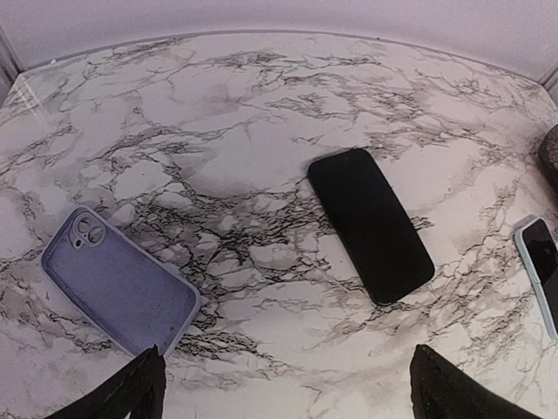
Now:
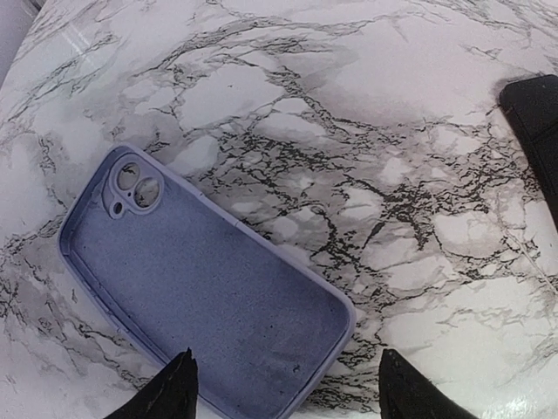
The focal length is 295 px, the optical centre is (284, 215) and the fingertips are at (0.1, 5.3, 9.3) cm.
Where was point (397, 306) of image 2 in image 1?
[227, 296]
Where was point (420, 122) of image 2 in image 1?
[247, 194]
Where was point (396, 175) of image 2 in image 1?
[228, 225]
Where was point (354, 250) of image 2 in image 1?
[202, 265]
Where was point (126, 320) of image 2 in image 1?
[82, 306]
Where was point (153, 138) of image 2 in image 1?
[99, 203]
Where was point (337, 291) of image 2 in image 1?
[190, 284]
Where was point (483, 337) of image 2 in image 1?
[286, 316]
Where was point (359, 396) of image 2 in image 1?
[209, 348]
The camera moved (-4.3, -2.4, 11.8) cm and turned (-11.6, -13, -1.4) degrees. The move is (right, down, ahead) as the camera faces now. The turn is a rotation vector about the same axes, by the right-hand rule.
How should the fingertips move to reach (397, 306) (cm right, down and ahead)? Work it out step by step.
Match in image 1: (227, 296)
Lens distortion: too large to triangulate
Estimated depth ~ 11.9 cm
Right of the camera ~ 5.0 cm
Down from the camera ~ 4.0 cm
From the fingertips = (right, down, depth) - fingertips = (5.0, 4.0, 11.9) - (0.1, 5.3, 9.3) = (4.9, -1.3, 2.6) cm
Between the fingers? no
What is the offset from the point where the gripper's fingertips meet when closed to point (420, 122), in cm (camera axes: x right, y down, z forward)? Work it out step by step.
Match in image 1: (247, 194)
Lens distortion: too large to triangulate
Estimated depth ~ 13.7 cm
Right of the camera ~ 7.1 cm
Down from the camera ~ -4.8 cm
From the fingertips = (right, down, depth) - fingertips = (7.1, -4.8, 13.7) - (0.1, 5.3, 9.3) = (7.0, -10.1, 4.4) cm
Between the fingers? no
